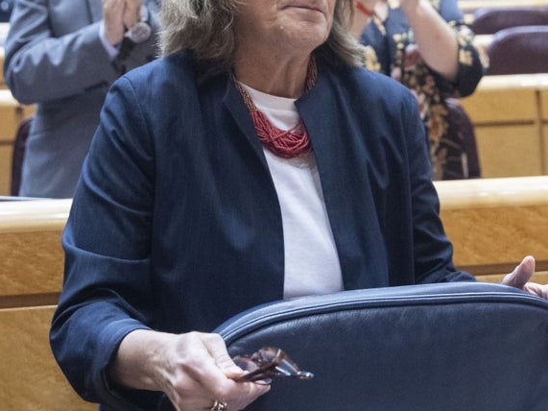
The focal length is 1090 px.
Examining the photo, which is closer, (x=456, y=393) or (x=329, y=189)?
(x=456, y=393)

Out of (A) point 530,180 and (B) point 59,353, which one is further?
(A) point 530,180

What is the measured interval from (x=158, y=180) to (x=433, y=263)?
0.32m

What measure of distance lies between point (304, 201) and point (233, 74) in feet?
0.53

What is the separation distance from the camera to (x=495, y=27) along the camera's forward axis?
4685 millimetres

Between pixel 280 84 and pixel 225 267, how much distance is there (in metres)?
0.23

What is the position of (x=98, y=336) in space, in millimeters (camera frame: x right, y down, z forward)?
(-151, 112, 955)

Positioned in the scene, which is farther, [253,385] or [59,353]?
[59,353]

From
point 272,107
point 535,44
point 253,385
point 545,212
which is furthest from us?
point 535,44

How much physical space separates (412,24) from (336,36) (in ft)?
2.51

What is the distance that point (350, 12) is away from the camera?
126 cm

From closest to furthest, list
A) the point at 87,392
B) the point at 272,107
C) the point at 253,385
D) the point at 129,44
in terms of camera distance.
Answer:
the point at 253,385
the point at 87,392
the point at 272,107
the point at 129,44

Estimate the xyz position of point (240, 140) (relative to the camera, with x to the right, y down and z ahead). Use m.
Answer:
(-0.03, -0.07, 1.09)

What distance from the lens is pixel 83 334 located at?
0.97 meters

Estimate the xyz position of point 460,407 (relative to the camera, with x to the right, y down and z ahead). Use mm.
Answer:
(146, 158, 859)

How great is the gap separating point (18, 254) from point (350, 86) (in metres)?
0.44

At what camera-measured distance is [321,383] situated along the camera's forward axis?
2.75 ft

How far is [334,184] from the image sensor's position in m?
1.10

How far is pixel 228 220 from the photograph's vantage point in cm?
106

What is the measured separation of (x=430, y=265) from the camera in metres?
1.18

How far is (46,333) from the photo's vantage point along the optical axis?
1292 mm

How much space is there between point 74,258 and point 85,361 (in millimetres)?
110

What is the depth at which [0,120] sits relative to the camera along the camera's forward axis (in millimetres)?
2623
